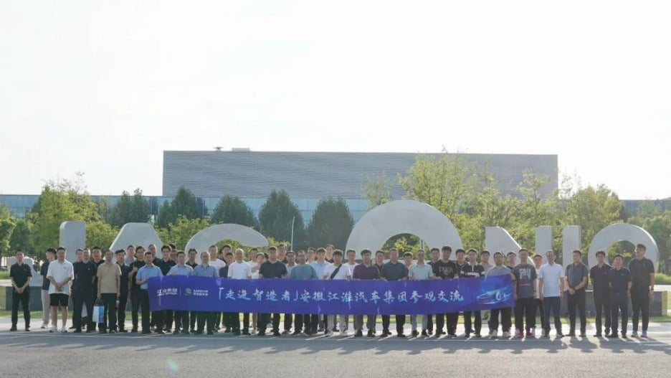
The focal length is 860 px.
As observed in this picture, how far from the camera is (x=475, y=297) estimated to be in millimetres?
17891

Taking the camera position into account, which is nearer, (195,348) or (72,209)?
(195,348)

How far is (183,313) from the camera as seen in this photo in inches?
725

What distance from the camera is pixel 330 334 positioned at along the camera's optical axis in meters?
18.1

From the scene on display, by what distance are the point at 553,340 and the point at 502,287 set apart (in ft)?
4.99

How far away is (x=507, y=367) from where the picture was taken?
1288 centimetres

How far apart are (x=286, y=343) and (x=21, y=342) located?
194 inches

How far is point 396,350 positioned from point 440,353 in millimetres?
809

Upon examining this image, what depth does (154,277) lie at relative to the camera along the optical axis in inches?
716

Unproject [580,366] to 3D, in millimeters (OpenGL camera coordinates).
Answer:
(3705, -2680, -13039)

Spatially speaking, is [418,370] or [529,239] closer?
[418,370]

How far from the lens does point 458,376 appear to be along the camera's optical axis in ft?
39.1

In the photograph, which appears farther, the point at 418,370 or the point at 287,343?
the point at 287,343

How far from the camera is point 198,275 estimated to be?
728 inches

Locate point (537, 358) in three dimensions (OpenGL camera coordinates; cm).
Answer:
(327, -275, -1395)

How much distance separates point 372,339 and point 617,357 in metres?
4.94

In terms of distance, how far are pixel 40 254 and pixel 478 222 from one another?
3486 cm

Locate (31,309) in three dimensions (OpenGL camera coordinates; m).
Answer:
(-8.98, -3.56, -25.48)

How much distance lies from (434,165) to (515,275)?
33741 mm

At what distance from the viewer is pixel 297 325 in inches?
719

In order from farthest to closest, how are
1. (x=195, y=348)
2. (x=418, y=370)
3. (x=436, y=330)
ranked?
1. (x=436, y=330)
2. (x=195, y=348)
3. (x=418, y=370)

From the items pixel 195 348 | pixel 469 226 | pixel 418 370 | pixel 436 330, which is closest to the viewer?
pixel 418 370

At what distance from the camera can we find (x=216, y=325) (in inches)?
768
